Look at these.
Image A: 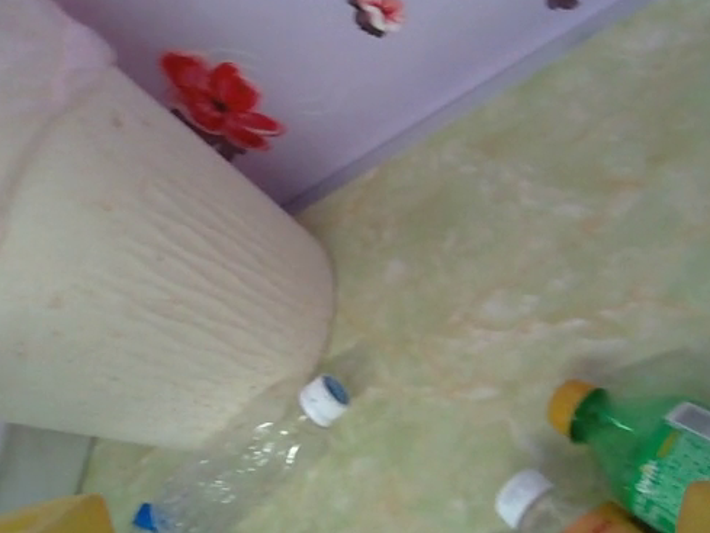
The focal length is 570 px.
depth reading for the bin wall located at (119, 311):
321mm
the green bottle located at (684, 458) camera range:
220mm
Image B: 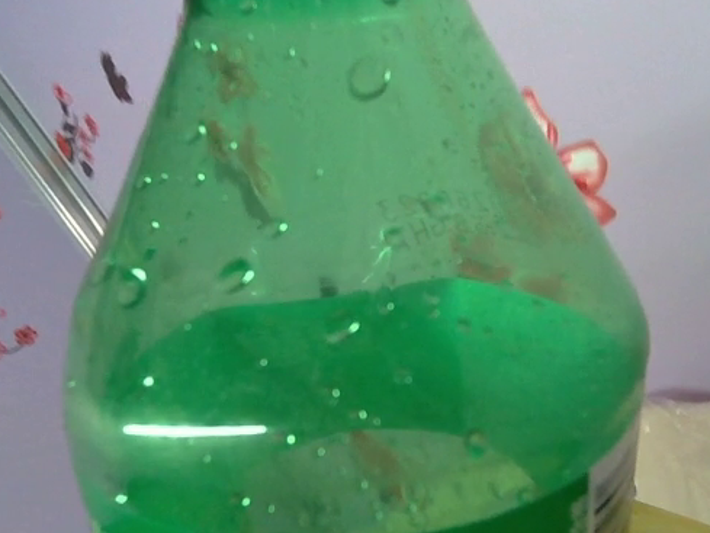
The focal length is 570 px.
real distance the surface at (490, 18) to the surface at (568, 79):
43mm
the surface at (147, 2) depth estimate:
404mm
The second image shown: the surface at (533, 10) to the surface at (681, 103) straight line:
69mm
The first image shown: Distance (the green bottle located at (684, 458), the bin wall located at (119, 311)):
290mm
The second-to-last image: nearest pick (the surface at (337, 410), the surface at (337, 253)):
the surface at (337, 410)
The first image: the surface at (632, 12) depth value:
422mm
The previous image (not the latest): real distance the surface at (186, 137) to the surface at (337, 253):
160mm
